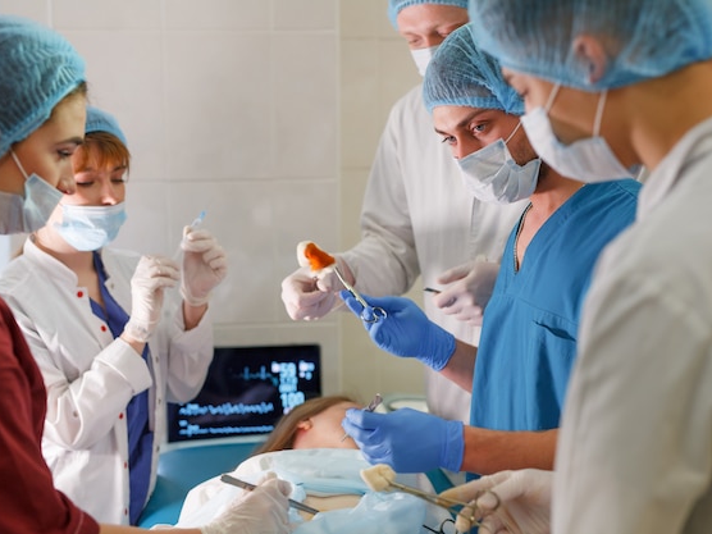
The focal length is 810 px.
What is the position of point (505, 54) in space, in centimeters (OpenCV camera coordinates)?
(21, -29, 112)

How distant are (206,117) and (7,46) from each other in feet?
4.89

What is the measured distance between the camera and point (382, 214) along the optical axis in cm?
268

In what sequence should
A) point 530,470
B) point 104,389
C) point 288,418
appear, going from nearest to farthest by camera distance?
point 530,470 < point 104,389 < point 288,418

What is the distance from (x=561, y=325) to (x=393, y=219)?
117 centimetres

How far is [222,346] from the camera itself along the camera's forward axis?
9.78ft

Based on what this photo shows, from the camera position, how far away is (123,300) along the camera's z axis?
8.26 ft

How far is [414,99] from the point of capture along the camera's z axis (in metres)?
2.66

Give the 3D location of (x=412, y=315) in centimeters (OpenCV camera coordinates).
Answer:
(15, 13, 208)

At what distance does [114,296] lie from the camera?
2.49m

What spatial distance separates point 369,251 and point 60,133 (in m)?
1.23

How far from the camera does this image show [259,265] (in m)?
2.97

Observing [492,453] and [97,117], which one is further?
[97,117]

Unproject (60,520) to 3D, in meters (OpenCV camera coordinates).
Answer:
(-0.48, 0.41, 1.31)

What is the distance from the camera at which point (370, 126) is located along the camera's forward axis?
3178 millimetres

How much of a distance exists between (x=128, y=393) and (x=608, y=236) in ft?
4.46

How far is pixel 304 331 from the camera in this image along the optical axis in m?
3.03

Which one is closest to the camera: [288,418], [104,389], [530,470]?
[530,470]

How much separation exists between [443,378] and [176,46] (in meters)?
1.46

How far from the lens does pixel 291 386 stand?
296 cm

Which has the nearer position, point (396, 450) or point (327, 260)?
point (396, 450)

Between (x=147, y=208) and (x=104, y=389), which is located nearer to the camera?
(x=104, y=389)

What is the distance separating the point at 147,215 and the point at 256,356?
2.10 ft
